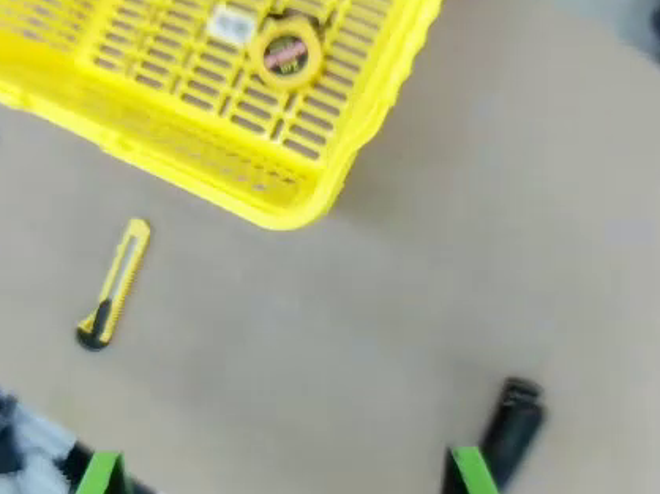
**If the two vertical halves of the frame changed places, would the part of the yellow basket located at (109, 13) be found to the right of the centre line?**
yes

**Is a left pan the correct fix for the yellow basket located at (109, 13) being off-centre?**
yes

